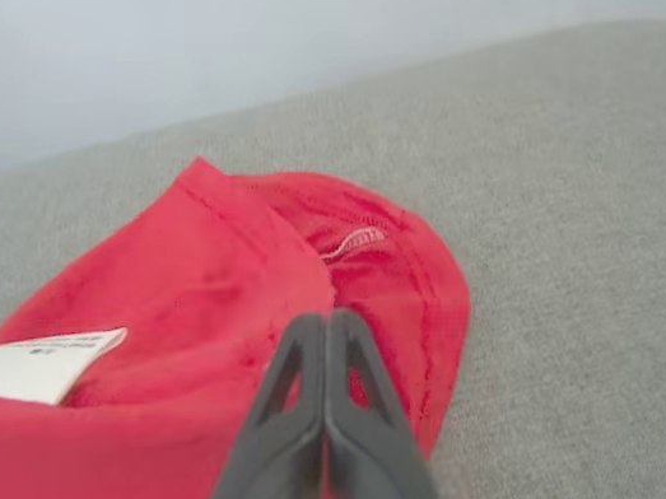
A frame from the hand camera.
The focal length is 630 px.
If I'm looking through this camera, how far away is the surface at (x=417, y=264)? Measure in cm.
23.2
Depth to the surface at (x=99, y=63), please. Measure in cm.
49.9
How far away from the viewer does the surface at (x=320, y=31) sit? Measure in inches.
19.9
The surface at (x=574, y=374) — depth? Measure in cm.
19.7
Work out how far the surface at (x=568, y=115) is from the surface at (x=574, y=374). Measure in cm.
15.2
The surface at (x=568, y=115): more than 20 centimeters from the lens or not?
Yes
